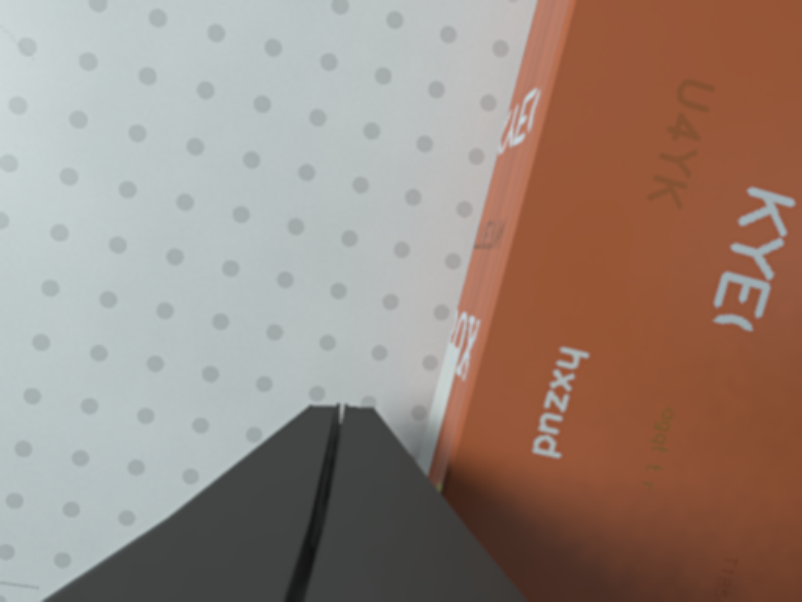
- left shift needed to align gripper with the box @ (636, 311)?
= no
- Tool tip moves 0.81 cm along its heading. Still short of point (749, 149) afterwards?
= yes
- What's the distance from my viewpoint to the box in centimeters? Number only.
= 9.4
